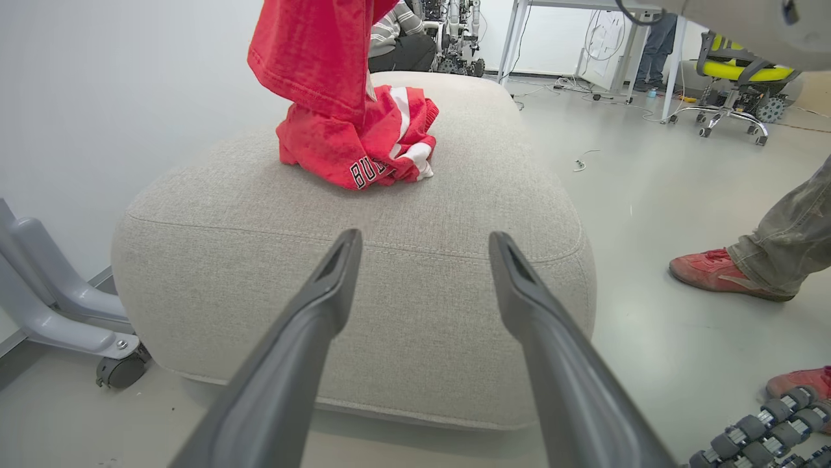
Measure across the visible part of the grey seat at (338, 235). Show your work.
Actual size ≈ 49.2 cm
Edge pixels: (128, 208), (594, 269)
Size in pixels = √((594 - 128)² + (269 - 208)²) = 470 px
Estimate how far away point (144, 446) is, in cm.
41.6
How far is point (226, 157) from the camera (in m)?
0.39
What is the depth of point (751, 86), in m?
2.08
